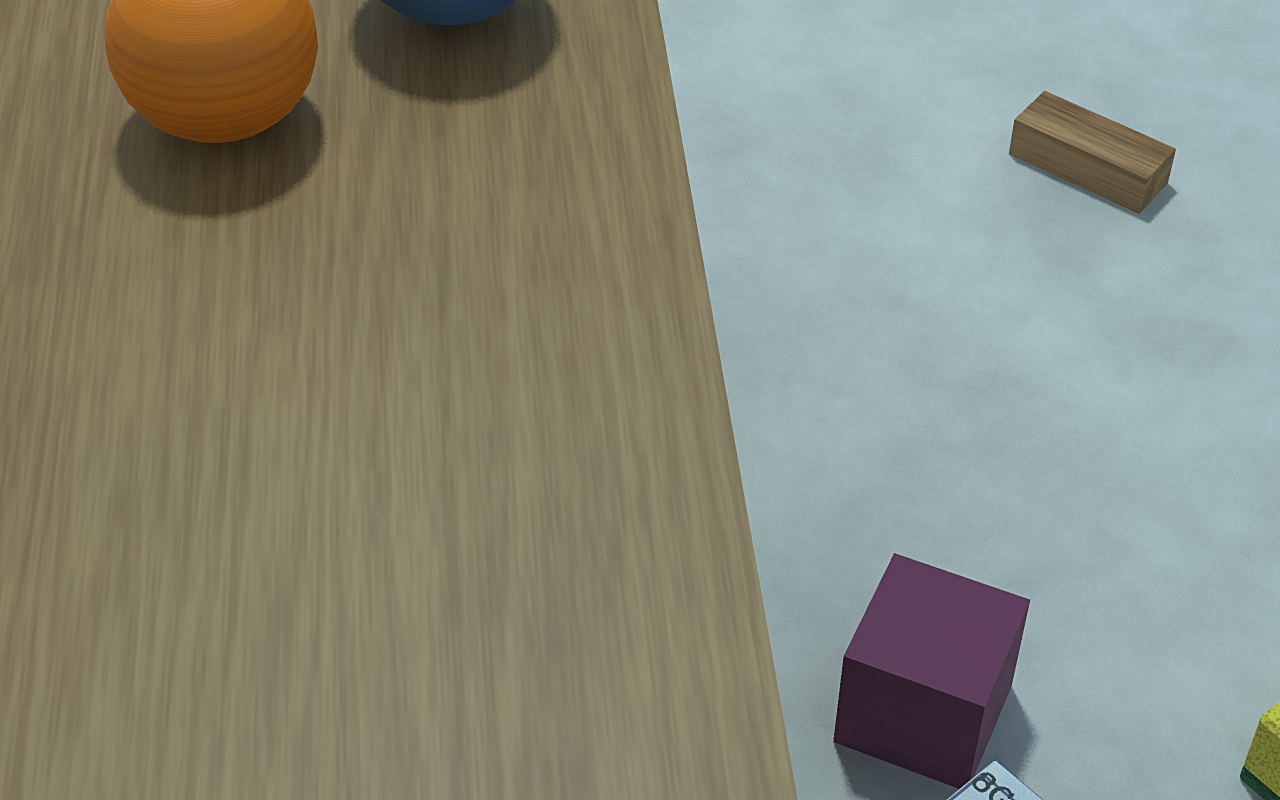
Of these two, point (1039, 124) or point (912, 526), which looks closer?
point (912, 526)

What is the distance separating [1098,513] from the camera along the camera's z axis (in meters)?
0.820

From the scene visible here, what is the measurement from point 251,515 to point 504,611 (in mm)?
72

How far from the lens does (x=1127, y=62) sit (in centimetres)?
101.4

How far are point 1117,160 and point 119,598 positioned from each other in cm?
54.7

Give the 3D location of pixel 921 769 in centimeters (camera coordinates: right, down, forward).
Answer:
(9.6, 12.6, 73.5)

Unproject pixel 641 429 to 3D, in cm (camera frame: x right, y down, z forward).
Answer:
(0.0, 0.8, 56.8)

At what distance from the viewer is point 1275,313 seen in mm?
896

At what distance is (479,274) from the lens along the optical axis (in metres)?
0.609

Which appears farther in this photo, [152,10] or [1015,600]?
[1015,600]

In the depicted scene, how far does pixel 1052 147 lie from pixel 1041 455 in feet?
0.566

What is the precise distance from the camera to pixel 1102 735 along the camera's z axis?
749 millimetres

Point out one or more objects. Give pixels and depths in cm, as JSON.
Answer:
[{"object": "block", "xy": [1092, 151], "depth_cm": 93.8}]

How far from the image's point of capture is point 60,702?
506 mm

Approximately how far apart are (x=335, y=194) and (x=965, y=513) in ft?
0.988

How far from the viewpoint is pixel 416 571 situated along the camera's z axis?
0.534 metres

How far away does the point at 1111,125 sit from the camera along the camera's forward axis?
3.117ft

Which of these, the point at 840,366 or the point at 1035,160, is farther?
the point at 1035,160
